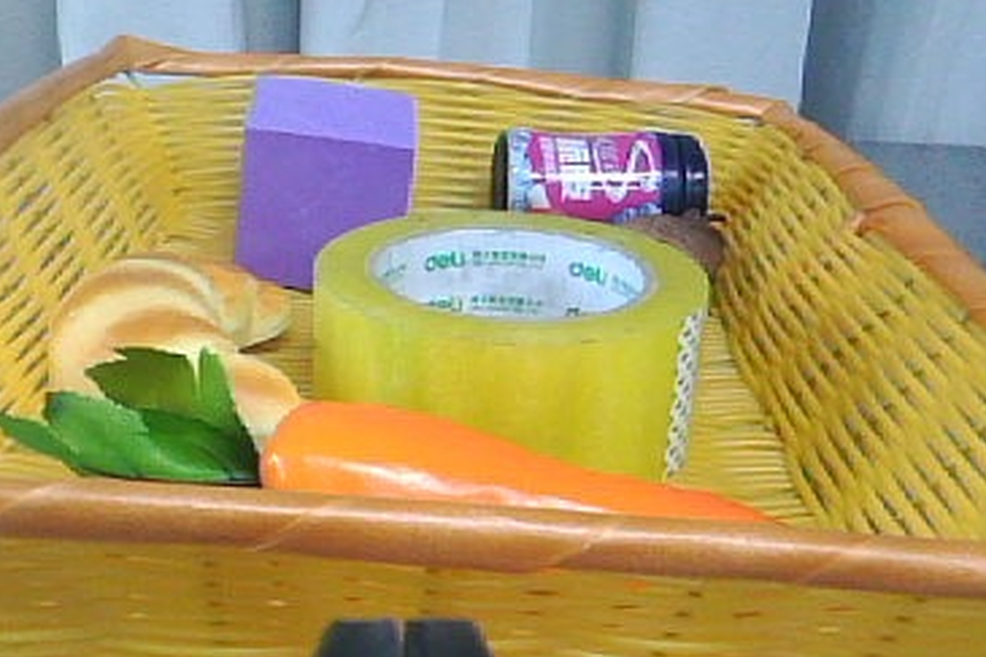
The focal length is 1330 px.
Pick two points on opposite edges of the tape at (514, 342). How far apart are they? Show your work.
True span ≈ 10.2 cm
Opposite edges: (313, 309), (698, 361)
Span in pixels = √((698 - 313)² + (361 - 309)²) = 388 px
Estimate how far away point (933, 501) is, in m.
0.303
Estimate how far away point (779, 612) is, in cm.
22.4
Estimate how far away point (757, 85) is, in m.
0.729
